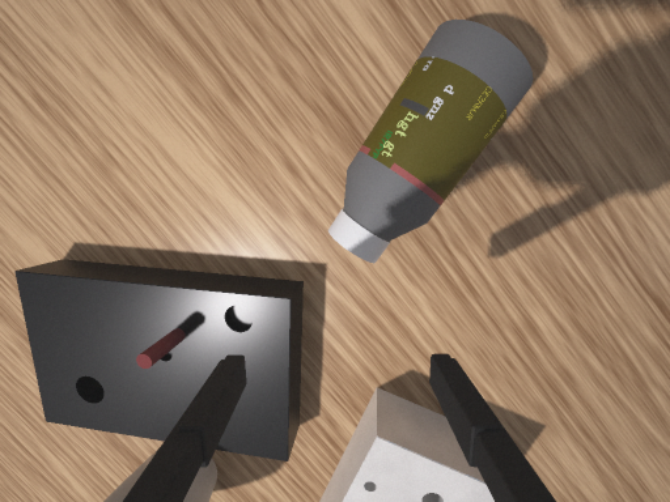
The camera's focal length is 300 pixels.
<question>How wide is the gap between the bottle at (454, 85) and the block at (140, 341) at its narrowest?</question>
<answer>Approx. 4.2 cm</answer>
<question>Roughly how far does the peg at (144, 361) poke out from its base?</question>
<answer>Approx. 2.7 cm</answer>
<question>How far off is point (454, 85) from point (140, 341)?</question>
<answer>Approx. 21.2 cm</answer>
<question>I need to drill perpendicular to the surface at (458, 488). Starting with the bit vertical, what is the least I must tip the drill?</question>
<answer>Approx. 0 deg</answer>
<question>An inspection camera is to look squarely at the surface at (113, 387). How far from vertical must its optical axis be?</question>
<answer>Approx. 0 deg</answer>
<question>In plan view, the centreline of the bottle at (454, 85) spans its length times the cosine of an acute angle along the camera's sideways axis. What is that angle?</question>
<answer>Approx. 57 deg</answer>
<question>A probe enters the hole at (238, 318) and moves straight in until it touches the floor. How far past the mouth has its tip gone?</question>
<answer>Approx. 0.6 cm</answer>
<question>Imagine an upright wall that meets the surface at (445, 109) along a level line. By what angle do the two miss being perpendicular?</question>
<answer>Approx. 5 deg</answer>
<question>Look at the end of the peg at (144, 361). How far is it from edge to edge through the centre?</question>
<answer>Approx. 0.8 cm</answer>
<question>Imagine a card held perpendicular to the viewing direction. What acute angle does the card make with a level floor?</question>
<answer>Approx. 15 deg</answer>
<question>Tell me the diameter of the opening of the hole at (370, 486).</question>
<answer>Approx. 0.7 cm</answer>
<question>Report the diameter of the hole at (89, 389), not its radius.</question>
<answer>Approx. 2.0 cm</answer>
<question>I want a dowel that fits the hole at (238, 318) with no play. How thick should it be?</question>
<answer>Approx. 1.7 cm</answer>
